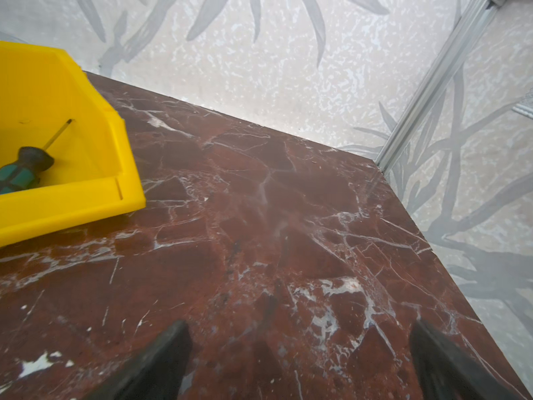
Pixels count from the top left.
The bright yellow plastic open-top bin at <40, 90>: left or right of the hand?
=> left
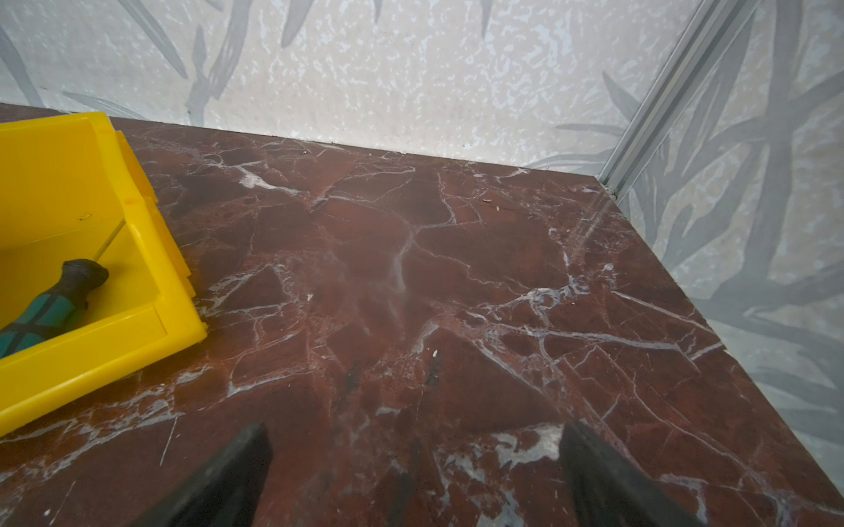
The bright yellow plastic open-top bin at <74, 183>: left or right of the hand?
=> left
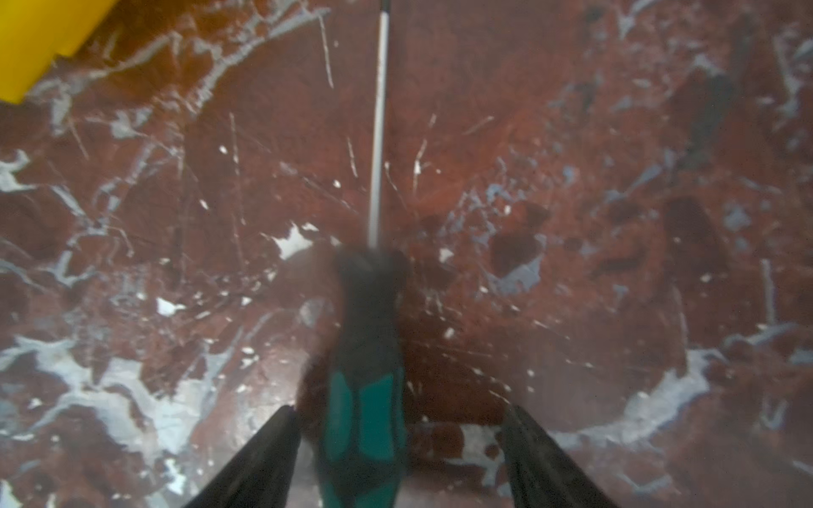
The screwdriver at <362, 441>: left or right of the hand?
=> left
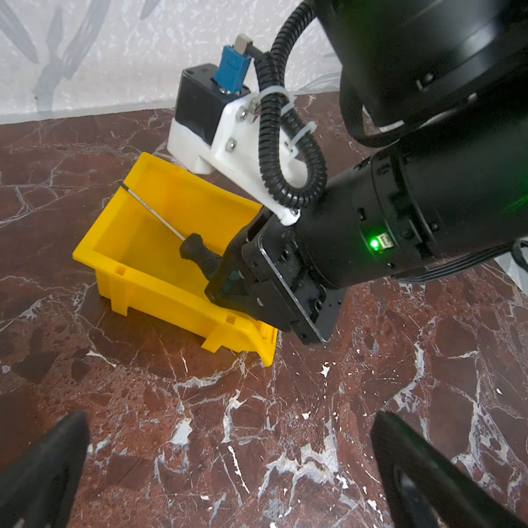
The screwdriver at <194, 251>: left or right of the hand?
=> left
